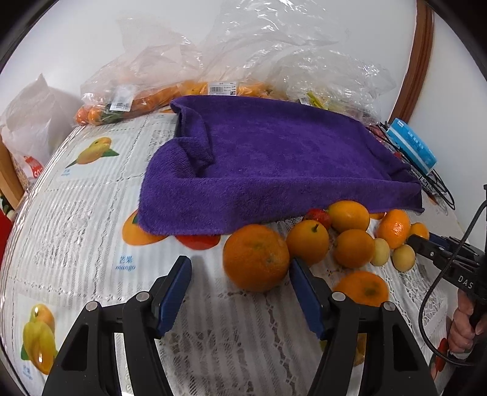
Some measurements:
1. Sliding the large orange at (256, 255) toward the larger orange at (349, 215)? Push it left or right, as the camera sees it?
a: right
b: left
a
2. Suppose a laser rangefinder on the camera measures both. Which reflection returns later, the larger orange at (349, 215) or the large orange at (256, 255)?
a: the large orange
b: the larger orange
b
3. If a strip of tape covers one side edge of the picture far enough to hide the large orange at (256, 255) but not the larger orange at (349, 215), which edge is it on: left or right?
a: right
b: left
b
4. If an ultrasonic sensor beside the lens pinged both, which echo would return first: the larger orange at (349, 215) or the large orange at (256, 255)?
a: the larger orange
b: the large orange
b
